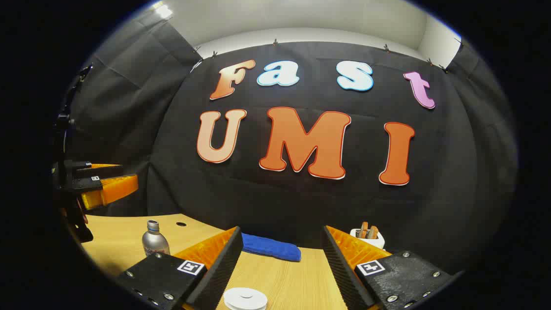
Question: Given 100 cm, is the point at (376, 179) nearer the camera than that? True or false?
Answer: True

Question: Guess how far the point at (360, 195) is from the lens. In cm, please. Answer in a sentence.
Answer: The estimated depth of the point at (360, 195) from the camera is 54.1 cm.

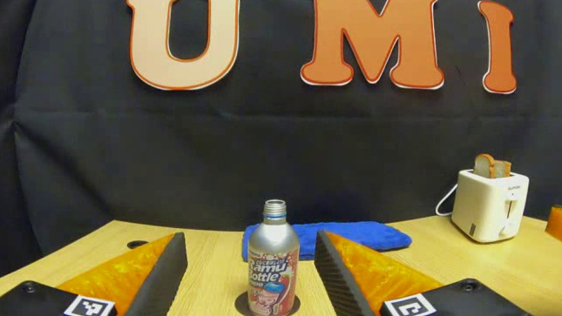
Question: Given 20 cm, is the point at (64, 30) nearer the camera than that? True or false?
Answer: False

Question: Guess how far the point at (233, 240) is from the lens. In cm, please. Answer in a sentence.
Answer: The estimated depth of the point at (233, 240) from the camera is 51.1 cm.

